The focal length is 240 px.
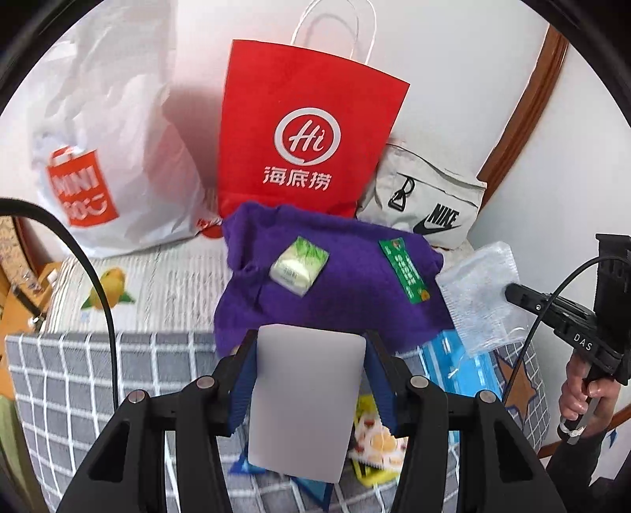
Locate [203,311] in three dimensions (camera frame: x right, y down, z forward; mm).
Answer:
(-129, 44, 267)

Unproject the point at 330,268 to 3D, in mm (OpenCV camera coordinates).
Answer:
(28, -9, 356)

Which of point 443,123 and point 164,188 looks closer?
point 164,188

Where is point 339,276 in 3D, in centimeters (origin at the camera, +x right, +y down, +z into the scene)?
(4.1, 0.2, 35.2)

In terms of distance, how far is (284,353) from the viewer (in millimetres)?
101

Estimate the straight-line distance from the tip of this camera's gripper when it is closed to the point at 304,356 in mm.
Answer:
30

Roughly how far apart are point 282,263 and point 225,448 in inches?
8.75

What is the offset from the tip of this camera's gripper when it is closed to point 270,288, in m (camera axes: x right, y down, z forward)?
(-0.051, -0.017, 0.174)

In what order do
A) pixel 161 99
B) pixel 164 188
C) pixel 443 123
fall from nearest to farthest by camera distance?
pixel 161 99
pixel 164 188
pixel 443 123

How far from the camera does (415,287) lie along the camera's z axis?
0.380 meters

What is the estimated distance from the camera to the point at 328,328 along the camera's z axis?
0.959ft

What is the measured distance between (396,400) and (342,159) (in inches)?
12.40

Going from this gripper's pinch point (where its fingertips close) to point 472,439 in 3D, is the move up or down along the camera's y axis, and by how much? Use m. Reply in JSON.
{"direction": "down", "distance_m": 0.017}

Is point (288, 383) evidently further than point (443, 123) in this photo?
No

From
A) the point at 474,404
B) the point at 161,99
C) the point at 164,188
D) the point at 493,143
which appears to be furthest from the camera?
the point at 493,143

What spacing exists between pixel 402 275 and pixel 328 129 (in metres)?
0.257

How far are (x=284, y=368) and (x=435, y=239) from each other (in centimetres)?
46.9

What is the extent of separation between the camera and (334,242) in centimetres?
39.1

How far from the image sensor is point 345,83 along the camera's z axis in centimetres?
22.1

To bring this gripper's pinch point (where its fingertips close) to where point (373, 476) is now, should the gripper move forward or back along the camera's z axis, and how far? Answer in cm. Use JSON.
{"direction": "forward", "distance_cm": 3.6}

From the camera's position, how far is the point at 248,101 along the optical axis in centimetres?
22.5

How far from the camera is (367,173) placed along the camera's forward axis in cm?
33.7

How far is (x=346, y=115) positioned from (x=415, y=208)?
0.716 ft

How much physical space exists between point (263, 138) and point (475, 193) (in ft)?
1.574

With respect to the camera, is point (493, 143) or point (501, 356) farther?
point (493, 143)

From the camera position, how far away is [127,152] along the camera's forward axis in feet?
0.509

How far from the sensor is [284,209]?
1.182ft
